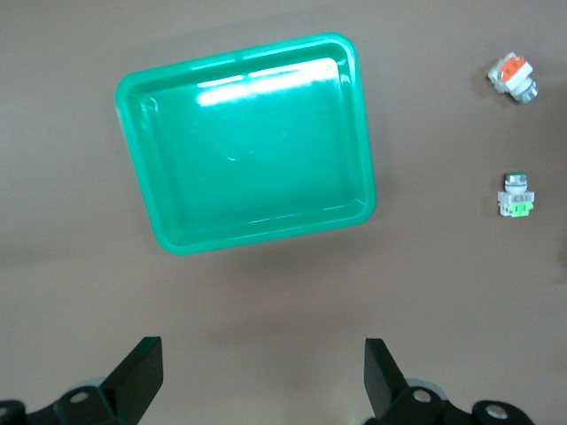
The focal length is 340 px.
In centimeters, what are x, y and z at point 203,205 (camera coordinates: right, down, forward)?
(-12.8, -1.6, 52.9)

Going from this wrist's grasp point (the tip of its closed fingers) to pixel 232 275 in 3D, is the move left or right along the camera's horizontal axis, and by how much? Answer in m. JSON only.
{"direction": "left", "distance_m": 0.077}

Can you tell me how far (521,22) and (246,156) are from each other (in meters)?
0.416

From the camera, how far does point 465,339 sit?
0.582 metres

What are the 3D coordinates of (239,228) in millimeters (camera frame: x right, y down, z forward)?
(-72, 19, 529)

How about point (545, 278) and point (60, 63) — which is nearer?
point (60, 63)

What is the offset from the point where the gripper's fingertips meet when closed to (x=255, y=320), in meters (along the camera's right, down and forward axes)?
(-0.041, 0.114, 0.413)

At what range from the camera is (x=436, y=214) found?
0.528 metres

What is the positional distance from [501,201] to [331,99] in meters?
0.298

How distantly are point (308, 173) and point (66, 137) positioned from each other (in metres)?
0.365

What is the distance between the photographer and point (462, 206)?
0.524 metres

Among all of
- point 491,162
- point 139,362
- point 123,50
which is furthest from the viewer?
point 491,162

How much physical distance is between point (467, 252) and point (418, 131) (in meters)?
0.210

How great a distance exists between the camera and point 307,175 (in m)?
0.516

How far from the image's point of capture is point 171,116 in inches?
19.52

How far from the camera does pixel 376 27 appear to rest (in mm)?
464

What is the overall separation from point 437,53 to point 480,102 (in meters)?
0.094

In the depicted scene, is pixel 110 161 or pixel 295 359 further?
pixel 295 359

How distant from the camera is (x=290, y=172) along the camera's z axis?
51.5 cm

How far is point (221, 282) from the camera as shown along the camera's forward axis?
561mm

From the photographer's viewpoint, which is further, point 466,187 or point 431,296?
point 431,296

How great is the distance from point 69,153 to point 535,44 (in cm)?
68.3

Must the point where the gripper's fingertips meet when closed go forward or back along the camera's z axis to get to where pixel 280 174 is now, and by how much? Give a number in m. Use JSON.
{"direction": "forward", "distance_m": 0.352}

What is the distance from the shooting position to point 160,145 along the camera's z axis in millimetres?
507

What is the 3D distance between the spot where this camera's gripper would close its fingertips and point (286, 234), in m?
0.349

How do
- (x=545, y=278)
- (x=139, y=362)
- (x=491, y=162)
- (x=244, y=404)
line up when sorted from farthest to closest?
(x=244, y=404) > (x=545, y=278) > (x=491, y=162) > (x=139, y=362)

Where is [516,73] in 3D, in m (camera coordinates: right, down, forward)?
(0.306, -0.190, 0.453)
